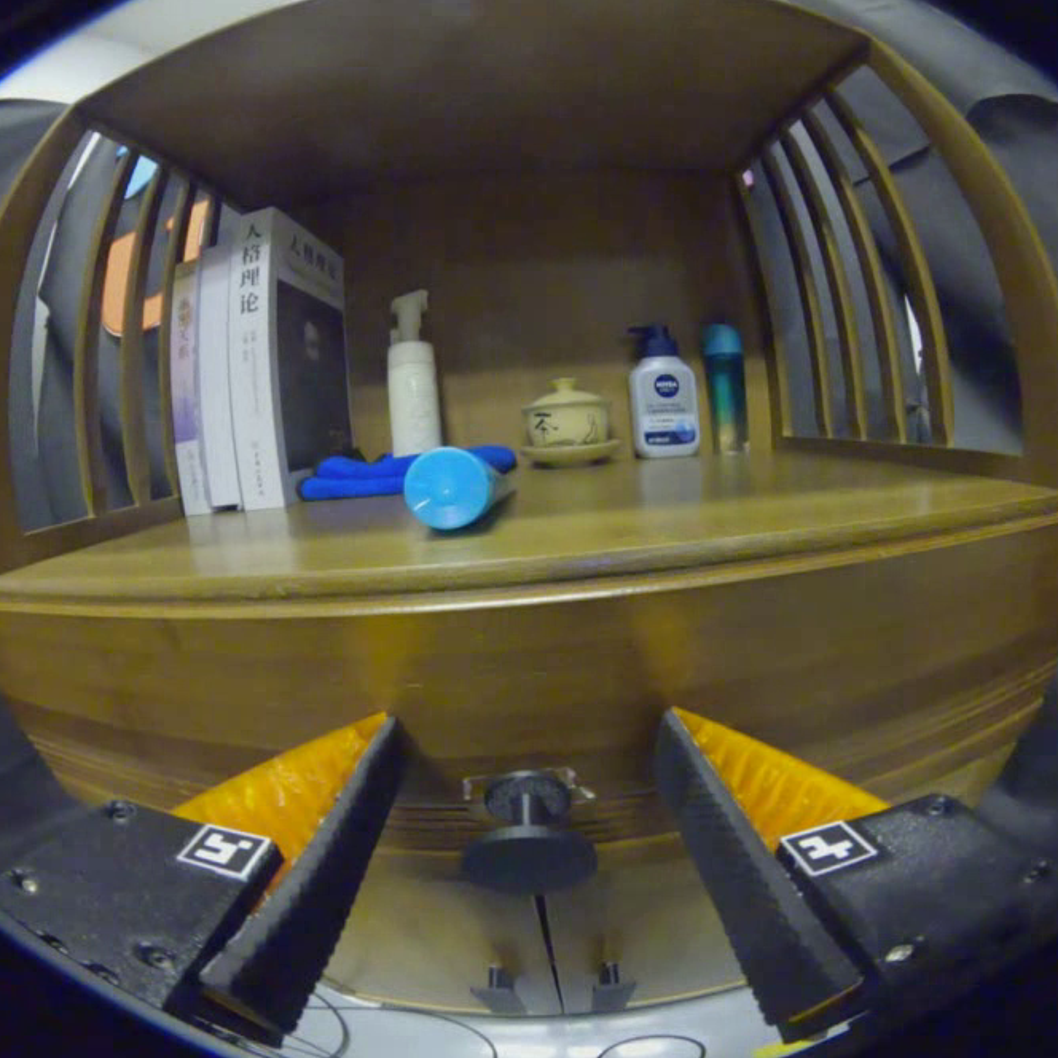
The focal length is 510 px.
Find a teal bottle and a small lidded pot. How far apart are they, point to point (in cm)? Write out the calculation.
Teal bottle: pixel (725, 386), depth ~ 50.7 cm
Small lidded pot: pixel (568, 421), depth ~ 48.3 cm
Difference in the image plane ~ 18.1 cm
Depth difference = 50.7 - 48.3 = 2.4 cm
Distance = sqrt(difference in the image plane**2 + depth difference**2) = sqrt(18.1**2 + 2.4**2) = 18.3 cm
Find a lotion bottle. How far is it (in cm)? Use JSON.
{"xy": [665, 399], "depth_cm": 49.7}
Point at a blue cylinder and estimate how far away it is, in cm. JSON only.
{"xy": [454, 488], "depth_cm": 19.1}
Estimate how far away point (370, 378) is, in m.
0.53
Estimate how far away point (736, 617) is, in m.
0.14
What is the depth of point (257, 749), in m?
0.14
